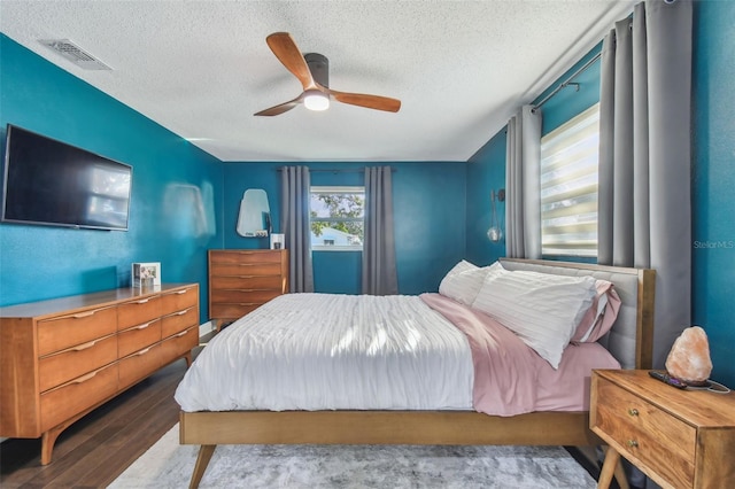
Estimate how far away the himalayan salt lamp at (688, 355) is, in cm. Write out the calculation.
Opposite edges: (691, 326), (691, 384)
Actual size ≈ 21.2 cm
Size in pixels = 384 - 326 = 58 px
Focal length ≈ 310 px
Depth = focal length · actual size / size in pixels = 310 · 21.2 / 58 = 113.3 cm
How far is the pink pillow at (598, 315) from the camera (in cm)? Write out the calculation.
Opposite edges: (610, 282), (583, 343)
Actual size ≈ 33.2 cm
Size in pixels = √((610 - 583)² + (343 - 282)²) = 67 px
Depth = focal length · actual size / size in pixels = 310 · 33.2 / 67 = 153.6 cm
